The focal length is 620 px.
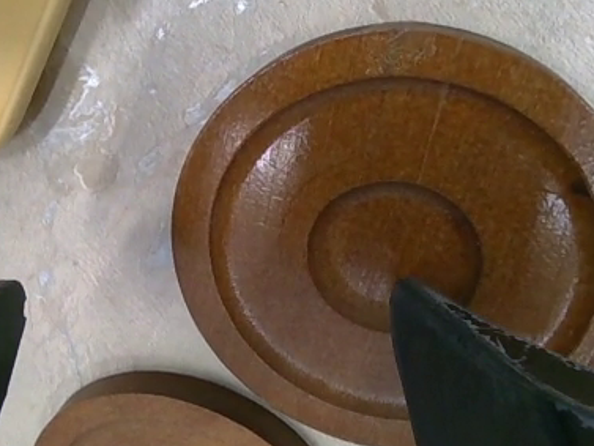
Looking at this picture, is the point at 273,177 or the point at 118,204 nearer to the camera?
the point at 273,177

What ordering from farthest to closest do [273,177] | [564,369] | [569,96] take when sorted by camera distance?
[273,177]
[569,96]
[564,369]

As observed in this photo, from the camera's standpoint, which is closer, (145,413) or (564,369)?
(564,369)

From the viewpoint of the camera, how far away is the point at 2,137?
153 mm

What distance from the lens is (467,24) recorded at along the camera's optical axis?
0.437ft

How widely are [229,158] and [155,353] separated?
7.5 centimetres

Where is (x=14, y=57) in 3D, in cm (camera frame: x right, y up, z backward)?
(-7.5, 4.4, -15.5)

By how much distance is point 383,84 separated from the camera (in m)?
0.13

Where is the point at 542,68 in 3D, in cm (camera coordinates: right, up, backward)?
(4.9, 3.1, -12.7)

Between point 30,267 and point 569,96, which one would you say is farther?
point 30,267

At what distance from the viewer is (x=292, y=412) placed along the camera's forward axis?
0.565 feet

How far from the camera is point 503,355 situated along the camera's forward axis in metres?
0.10

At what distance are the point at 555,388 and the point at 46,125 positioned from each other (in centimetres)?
13.9

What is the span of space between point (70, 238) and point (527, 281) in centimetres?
12.4

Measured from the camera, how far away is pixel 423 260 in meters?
0.15

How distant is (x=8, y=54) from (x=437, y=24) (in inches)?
4.30

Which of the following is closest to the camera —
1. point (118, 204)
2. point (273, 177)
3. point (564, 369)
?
point (564, 369)

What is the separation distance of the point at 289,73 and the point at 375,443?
102 mm

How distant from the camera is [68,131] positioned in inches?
6.42

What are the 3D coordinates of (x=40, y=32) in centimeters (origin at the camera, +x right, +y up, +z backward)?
(-6.1, 4.5, -13.9)

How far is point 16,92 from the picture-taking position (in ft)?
0.48

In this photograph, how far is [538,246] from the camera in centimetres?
14.1
